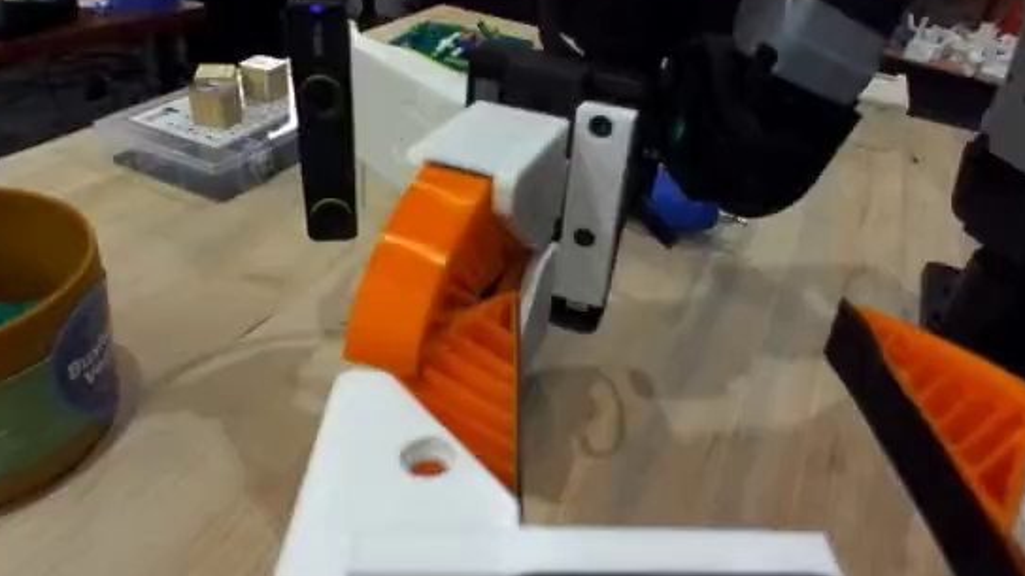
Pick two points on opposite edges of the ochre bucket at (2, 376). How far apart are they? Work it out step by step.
Real size ≈ 13.9 cm
Edges: (17, 189), (17, 499)
Size in pixels = 499 − 189 = 310 px
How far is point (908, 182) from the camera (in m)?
0.669
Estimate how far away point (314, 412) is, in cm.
36.3
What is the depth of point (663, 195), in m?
0.526
